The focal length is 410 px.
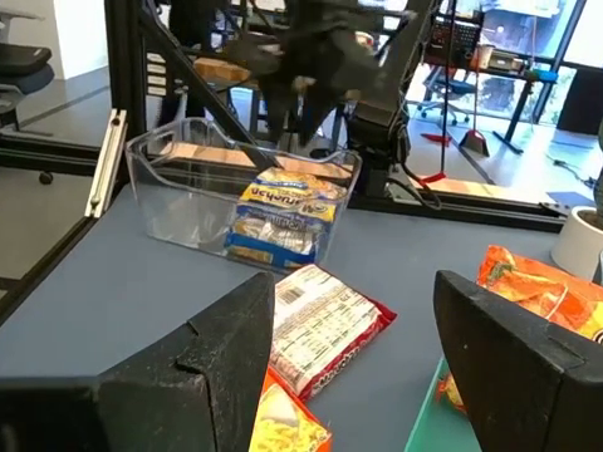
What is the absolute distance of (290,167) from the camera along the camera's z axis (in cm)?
52.6

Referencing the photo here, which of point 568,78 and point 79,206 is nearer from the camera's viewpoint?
point 79,206

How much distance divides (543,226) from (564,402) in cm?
70.1

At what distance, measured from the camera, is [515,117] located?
3.998 m

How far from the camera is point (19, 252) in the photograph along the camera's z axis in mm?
1734

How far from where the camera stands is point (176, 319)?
0.387 m

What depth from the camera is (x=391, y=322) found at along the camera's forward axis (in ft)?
1.310

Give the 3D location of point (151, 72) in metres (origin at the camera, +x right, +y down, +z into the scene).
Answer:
(-0.200, -0.206, 0.555)

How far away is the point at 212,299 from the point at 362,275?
0.574ft

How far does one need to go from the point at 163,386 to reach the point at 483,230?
25.73 inches

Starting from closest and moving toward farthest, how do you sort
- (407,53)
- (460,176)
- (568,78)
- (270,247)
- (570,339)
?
(570,339), (270,247), (407,53), (460,176), (568,78)

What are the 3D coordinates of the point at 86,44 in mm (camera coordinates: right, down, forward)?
(-1707, -1443, 3315)

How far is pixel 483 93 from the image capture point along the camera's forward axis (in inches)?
159.20

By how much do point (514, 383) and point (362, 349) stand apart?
0.325 meters

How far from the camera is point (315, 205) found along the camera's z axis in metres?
0.455

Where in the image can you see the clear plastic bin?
(177, 188)

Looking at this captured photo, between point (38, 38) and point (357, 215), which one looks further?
point (38, 38)

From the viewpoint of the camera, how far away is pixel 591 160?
374.7 cm
